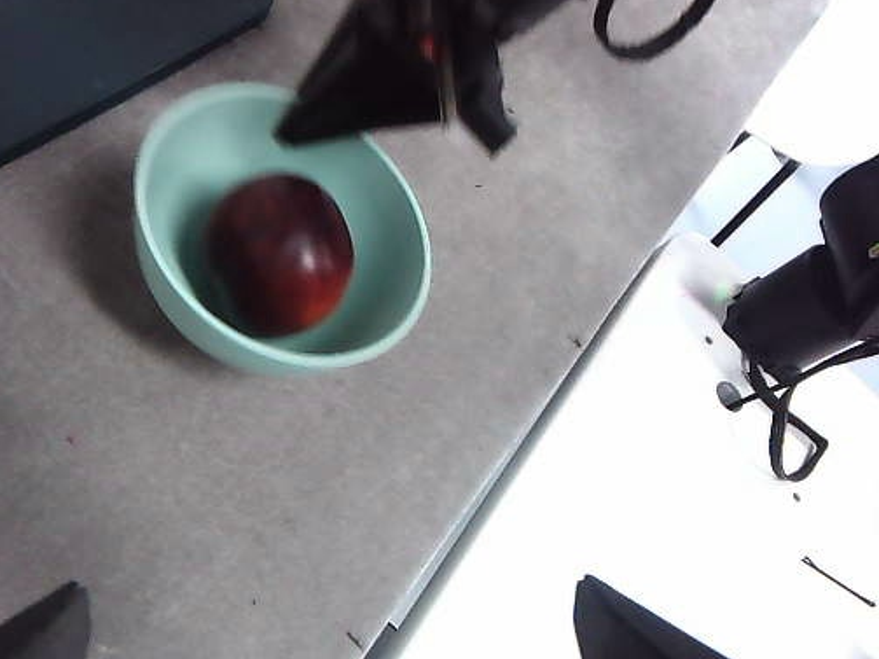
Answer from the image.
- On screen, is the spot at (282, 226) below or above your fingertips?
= above
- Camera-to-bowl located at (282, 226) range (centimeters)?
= 31.8
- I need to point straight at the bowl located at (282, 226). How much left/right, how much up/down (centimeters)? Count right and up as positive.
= -2.2, +2.9
